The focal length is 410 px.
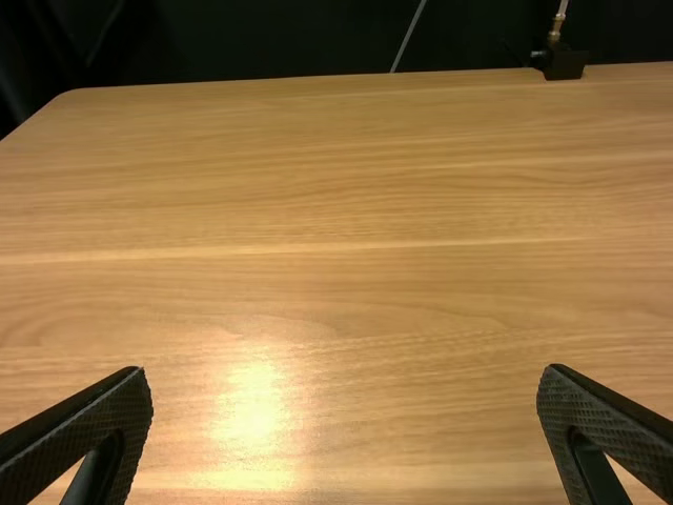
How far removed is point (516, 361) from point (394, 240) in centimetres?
12.3

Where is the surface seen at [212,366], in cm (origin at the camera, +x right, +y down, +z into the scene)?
(-7.5, 6.8, 24.2)

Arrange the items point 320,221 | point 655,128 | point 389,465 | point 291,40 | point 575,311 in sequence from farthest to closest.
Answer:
1. point 291,40
2. point 655,128
3. point 320,221
4. point 575,311
5. point 389,465

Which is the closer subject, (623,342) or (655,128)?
(623,342)

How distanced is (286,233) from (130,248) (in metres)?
0.12

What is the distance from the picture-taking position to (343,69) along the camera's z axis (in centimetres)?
61.4

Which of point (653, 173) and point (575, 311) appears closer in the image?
point (575, 311)

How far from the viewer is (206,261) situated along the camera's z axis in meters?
0.31

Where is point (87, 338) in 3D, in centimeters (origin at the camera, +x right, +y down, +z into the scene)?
(-16.1, 5.6, 26.0)

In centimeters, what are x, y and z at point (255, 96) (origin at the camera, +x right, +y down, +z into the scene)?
(-10.9, -19.9, 52.8)

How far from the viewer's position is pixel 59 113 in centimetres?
52.0

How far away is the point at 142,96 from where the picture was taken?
545mm

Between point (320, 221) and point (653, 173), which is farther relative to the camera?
point (653, 173)

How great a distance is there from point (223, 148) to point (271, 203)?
119 mm

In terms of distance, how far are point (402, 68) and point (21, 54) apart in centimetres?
53.8

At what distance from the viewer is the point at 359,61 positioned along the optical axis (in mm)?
607

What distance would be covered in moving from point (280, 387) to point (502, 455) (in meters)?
0.12

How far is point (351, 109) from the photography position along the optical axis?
19.07 inches

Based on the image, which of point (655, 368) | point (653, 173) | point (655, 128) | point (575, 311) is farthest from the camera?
point (655, 128)

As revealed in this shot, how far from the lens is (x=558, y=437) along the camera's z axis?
0.245 feet

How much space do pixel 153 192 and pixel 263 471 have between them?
0.915 feet

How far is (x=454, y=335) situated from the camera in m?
0.25

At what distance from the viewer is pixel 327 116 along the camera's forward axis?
47.5cm
